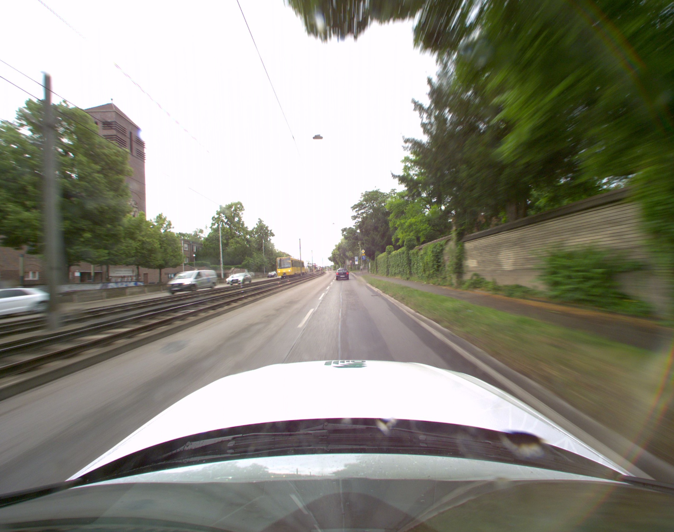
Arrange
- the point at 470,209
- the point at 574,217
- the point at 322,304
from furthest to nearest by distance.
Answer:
1. the point at 322,304
2. the point at 470,209
3. the point at 574,217

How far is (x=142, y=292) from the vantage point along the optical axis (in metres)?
23.4

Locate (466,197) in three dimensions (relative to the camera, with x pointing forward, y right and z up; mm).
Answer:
(8560, 4247, 2244)

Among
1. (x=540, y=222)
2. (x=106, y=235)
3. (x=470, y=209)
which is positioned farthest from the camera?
(x=106, y=235)

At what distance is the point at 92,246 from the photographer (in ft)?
76.3

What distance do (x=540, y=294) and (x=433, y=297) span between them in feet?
10.5

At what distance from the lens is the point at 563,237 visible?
23.6 ft

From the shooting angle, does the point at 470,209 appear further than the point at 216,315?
Yes

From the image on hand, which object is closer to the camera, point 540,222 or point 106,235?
point 540,222

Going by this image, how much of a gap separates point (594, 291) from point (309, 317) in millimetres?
7504

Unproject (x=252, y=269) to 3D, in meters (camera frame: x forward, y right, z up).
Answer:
(60.66, -21.50, -1.23)

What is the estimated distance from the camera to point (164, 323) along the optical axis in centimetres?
739

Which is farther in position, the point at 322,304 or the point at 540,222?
the point at 322,304

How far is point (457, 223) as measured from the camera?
13.3 metres

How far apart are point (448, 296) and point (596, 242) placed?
4764 millimetres

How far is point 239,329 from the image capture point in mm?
6749

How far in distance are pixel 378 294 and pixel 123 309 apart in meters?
12.4

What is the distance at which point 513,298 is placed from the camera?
857 cm

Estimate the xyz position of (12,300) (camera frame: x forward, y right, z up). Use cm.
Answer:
(1204, -1573, -172)

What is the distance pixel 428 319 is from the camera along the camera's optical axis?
6.80 metres

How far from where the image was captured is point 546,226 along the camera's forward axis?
7.73 m

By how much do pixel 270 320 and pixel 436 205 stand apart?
353 inches

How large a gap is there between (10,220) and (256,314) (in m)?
23.0
